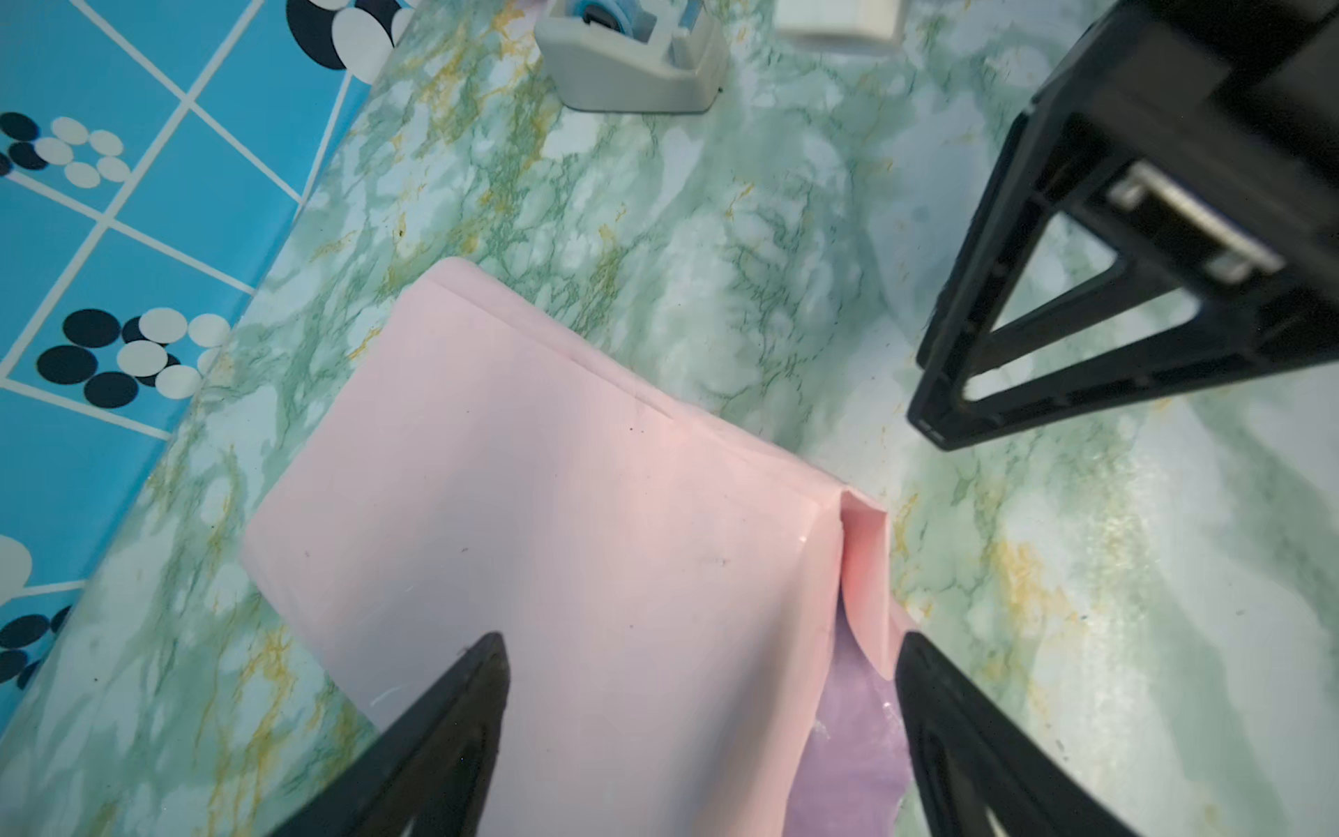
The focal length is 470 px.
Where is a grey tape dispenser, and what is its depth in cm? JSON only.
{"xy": [634, 56], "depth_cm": 28.9}
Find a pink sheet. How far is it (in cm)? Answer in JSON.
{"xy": [504, 489], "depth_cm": 16.8}
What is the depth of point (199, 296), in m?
0.36
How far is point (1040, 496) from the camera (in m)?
0.20
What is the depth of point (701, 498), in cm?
14.8
